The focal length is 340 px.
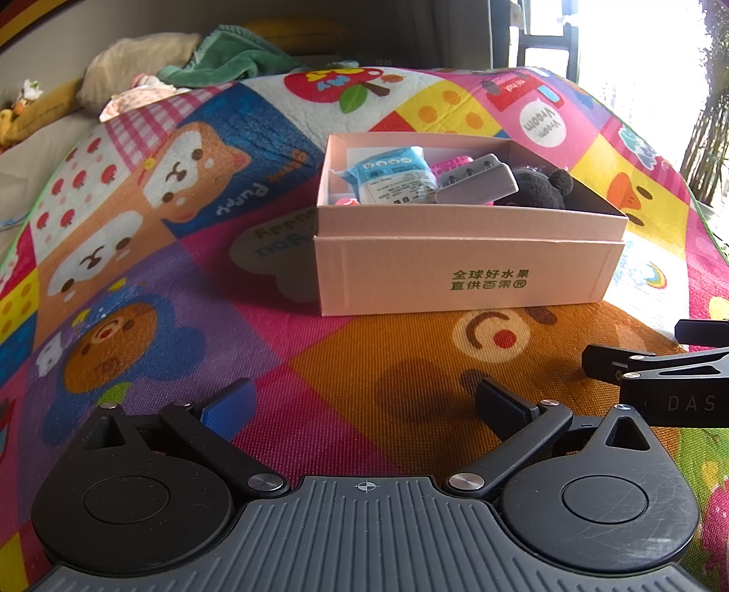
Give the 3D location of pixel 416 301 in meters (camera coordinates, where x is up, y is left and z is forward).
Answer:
(0.000, -0.029, 0.194)

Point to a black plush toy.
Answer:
(542,187)

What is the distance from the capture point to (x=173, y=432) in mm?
78

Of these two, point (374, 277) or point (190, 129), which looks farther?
point (190, 129)

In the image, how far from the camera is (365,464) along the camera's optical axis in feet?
0.421

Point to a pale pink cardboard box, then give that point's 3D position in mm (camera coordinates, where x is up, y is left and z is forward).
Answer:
(465, 273), at (16, -55, 184)

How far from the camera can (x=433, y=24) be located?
62.4cm

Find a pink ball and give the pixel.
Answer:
(451,164)

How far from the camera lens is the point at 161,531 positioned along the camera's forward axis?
0.041 metres

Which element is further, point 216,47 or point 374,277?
point 216,47

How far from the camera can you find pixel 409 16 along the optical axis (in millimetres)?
676

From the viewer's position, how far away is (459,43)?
0.586m

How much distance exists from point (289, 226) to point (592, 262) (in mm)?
245

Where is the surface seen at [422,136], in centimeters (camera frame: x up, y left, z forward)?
(16.6, -5.7, 31.3)

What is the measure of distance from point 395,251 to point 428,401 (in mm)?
77

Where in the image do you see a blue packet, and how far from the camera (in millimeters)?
[392, 176], 236 millimeters

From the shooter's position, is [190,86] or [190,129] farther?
[190,86]

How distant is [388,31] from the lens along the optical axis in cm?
77.9

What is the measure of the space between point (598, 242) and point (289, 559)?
0.721ft

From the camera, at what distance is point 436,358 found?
0.174m

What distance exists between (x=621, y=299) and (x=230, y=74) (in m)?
0.875

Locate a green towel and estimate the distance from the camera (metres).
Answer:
(228, 59), 0.663 metres
